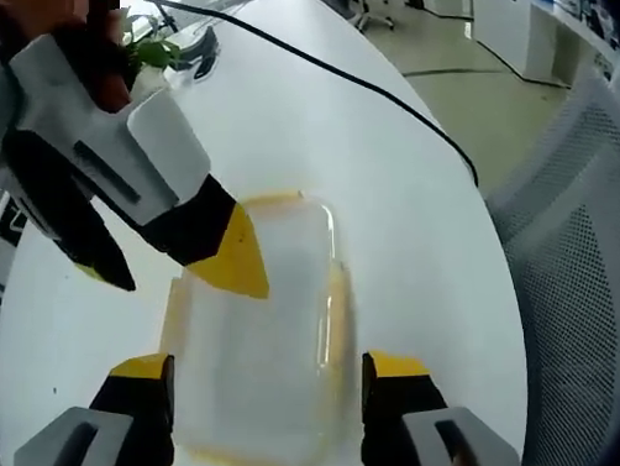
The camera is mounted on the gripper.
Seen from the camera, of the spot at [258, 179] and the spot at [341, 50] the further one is the spot at [341, 50].
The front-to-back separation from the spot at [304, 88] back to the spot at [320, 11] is twenty-four centimetres.
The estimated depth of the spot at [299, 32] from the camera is fifty-two centimetres.
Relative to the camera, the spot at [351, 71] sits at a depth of thirty-seven centimetres.
